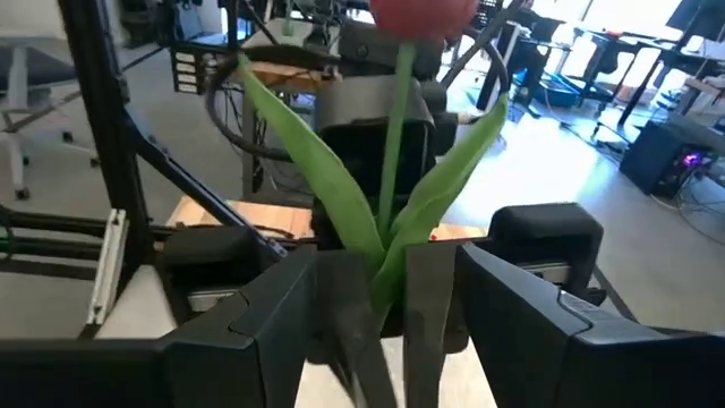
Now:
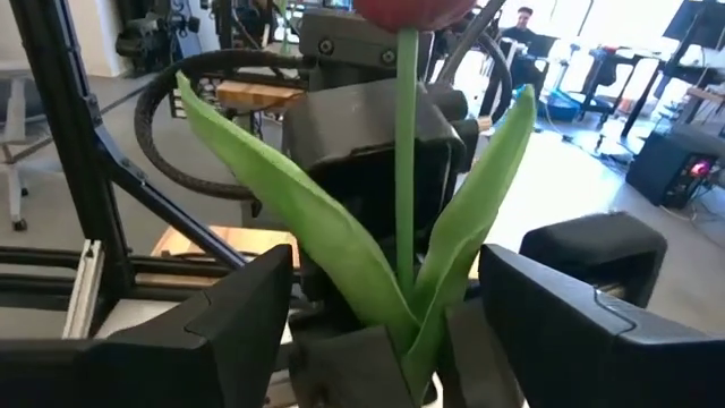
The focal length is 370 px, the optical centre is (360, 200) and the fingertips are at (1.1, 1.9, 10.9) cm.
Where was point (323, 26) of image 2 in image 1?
[360, 36]
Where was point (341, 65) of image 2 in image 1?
[369, 63]
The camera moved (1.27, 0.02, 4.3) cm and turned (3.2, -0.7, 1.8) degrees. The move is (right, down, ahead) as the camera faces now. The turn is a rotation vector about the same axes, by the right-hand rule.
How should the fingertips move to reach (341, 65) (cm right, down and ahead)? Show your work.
Same point in image 1: (369, 63)
Lens distortion: small
Corrected for the turn = (369, 63) rotated by (-3.2, 0.7, -1.8) degrees = (369, 86)
Shift in x = 369 − 341 = 28 px
Pixels from centre = 369 − 360 = 9 px
Depth = (focal length × move right − pixels from centre × move ahead) / shift = (370 × 1.27 − 9 × 4.3) / 28 = (469.9 − 38.7) / 28 = 431.2 / 28 = 15.4 cm
Right of the camera = (x − centre x) × depth / focal length = (341 − 360) × 15.4 / 370 = -0.8 cm
Down from the camera = (y − centre y) × depth / focal length = (65 − 200) × 15.4 / 370 = -5.6 cm
Offset = (right, down, depth) − fingertips = (-0.8, -5.6, 15.4) − (1.1, 1.9, 10.9) = (-1.9, -7.5, 4.5) cm
Between the fingers? no
